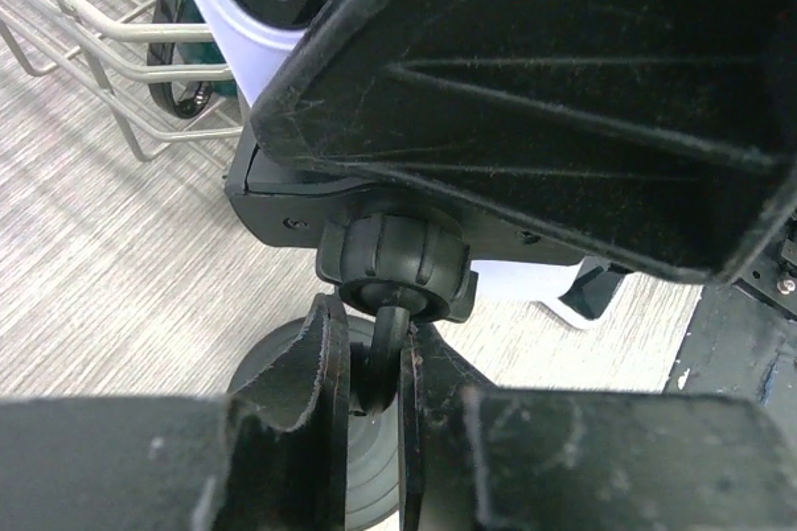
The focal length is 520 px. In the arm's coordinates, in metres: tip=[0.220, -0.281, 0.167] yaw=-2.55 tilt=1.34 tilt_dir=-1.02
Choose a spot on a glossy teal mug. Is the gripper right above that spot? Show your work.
Glossy teal mug: pixel (175, 3)
Where the gripper would land: (374, 310)
Offset right in the image ≈ -0.086 m
Offset up in the image ≈ 0.153 m
Image right, in the arm's axes = (cos(yaw), sin(yaw)) = (cos(-2.55), sin(-2.55)) = (-0.830, -0.558)
Image up, in the arm's axes = (-sin(yaw), cos(yaw)) = (0.558, -0.830)
Move = offset right * image right + offset up * image up = -0.086 * (-0.830, -0.558) + 0.153 * (0.558, -0.830) = (0.157, -0.079) m
Target = tip + move = (0.220, -0.281) + (0.157, -0.079) = (0.377, -0.360) m
Distance to move = sqrt(0.157^2 + (-0.079)^2) = 0.176 m
Lined up (within 0.02 m)? 0.176 >= 0.02, so no
